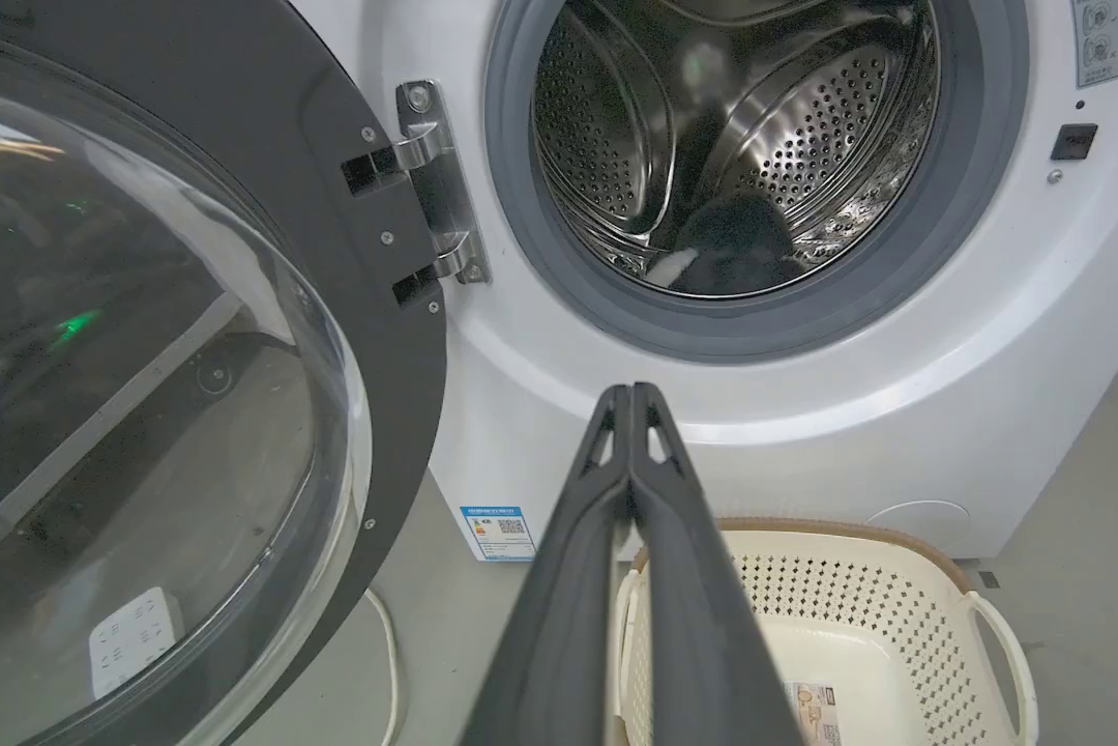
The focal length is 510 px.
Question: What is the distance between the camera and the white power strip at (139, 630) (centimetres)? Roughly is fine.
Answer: 30

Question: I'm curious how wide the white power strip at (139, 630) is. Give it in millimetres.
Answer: 37

